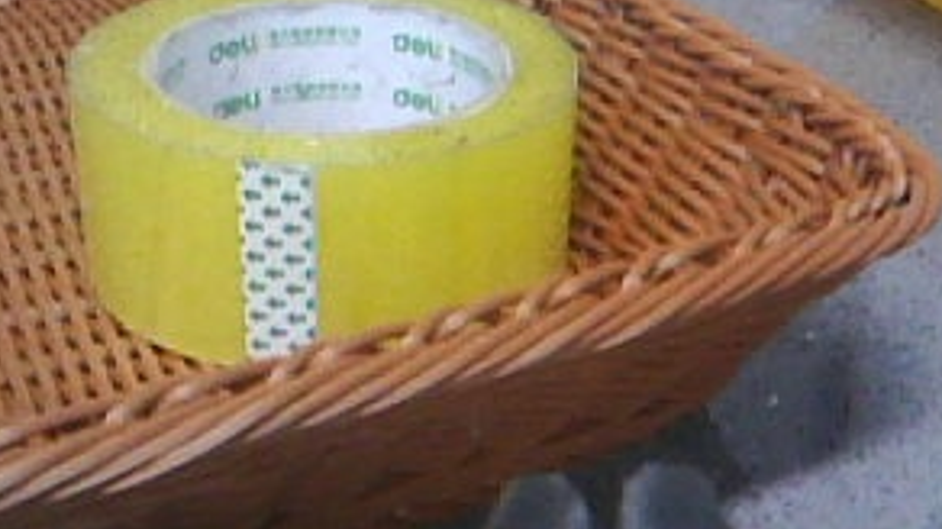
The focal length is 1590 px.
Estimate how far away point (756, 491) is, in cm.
32.8
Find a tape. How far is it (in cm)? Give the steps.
Pixel: (314, 159)
Edge pixels: (78, 190), (571, 128)
Size in pixels = √((571 − 78)² + (190 − 128)²) = 497 px
Real size ≈ 10.4 cm
Distance from the camera = focal length × real size / size in pixels = 1590 × 10.4 / 497 = 33.3 cm
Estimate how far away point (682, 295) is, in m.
0.270
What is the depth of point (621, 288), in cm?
27.1
